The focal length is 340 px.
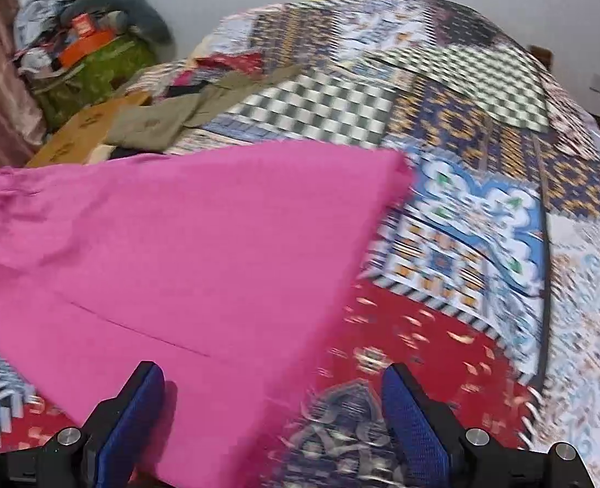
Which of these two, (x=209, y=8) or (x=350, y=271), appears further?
(x=209, y=8)

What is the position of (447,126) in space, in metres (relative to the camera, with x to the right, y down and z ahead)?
(0.159, -0.129, 0.325)

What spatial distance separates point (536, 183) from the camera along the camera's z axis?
286mm

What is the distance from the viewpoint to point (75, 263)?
0.155m

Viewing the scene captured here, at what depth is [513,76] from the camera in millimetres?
379

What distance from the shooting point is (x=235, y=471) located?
0.089 metres

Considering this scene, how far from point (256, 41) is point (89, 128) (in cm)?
47.0

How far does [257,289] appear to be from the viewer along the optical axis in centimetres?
14.9

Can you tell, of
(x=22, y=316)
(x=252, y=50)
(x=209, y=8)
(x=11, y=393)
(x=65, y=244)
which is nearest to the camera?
(x=11, y=393)

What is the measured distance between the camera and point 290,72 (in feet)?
1.593

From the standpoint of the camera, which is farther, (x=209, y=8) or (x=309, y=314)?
(x=209, y=8)

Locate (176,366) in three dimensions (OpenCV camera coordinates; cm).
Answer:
(-4.6, 4.5, 11.3)

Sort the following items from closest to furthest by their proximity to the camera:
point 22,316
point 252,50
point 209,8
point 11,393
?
point 11,393 < point 22,316 < point 252,50 < point 209,8

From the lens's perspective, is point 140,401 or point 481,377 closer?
point 140,401

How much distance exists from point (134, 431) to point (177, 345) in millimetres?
48

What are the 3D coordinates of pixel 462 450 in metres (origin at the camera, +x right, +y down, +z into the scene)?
(0.042, 0.049, 0.065)

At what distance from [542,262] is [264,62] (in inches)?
24.77

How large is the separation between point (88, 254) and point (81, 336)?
5.6 cm

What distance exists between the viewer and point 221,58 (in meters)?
0.646

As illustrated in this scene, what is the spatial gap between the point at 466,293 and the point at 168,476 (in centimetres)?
17.9

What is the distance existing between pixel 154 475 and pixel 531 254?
0.292 metres

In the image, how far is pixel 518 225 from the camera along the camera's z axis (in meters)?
0.262

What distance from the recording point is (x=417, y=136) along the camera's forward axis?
32.5 centimetres
